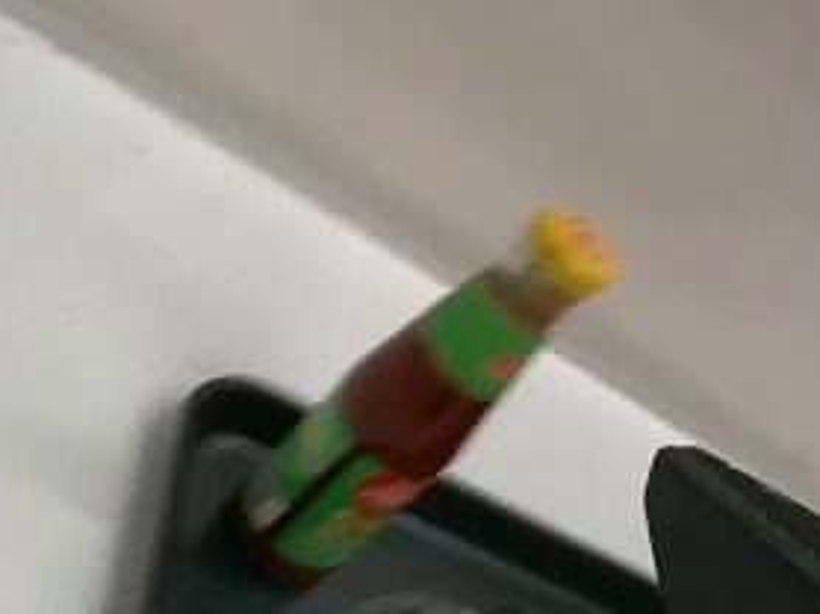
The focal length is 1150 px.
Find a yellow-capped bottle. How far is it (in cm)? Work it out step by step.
Location: (396, 420)
Endpoints: (377, 345), (471, 434)
Apparent size = √((471 - 377)² + (434 - 345)²) = 129 px
Actual size ≈ 4.7 cm
Depth = focal length · actual size / apparent size = 1150 · 4.7 / 129 = 41.9 cm
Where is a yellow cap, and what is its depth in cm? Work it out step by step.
Location: (573, 255)
Endpoints: (534, 223), (606, 283)
Apparent size = √((606 - 534)² + (283 - 223)²) = 94 px
Actual size ≈ 3.1 cm
Depth = focal length · actual size / apparent size = 1150 · 3.1 / 94 = 37.9 cm
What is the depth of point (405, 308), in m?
0.658
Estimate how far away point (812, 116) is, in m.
0.624
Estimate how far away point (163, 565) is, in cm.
41.5
